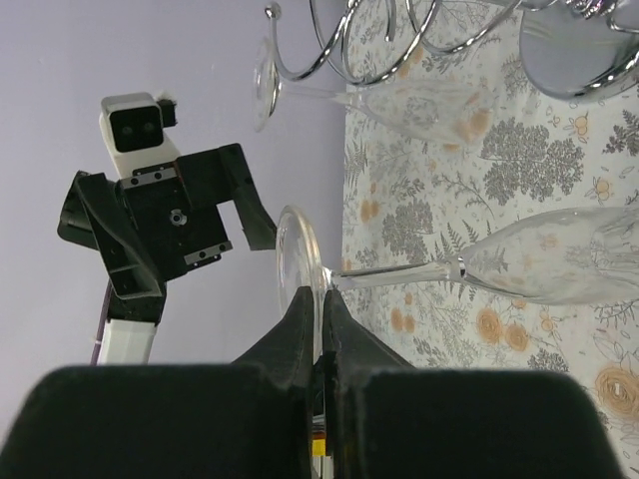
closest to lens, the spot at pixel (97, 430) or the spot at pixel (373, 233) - the spot at pixel (97, 430)
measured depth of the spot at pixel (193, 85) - 32 inches
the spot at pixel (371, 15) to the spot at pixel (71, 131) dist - 24 inches
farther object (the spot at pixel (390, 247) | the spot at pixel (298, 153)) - the spot at pixel (298, 153)
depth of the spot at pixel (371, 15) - 28 inches
